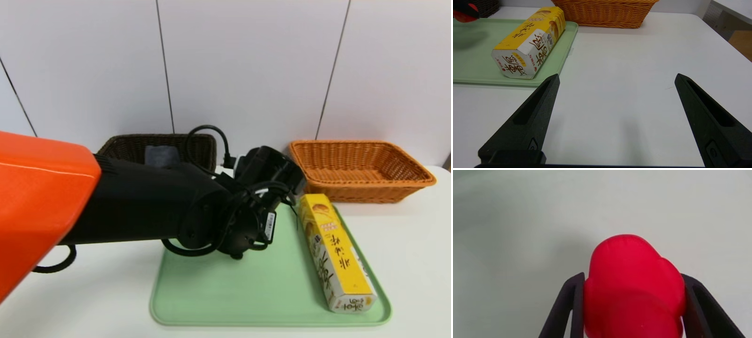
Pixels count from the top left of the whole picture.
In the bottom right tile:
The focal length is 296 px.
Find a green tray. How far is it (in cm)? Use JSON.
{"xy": [453, 308], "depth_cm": 18.5}
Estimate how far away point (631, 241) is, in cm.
13.1
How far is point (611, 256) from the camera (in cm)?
12.9
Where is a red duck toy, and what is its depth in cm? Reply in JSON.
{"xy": [633, 308], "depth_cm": 10.8}
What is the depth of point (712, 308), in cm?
11.5
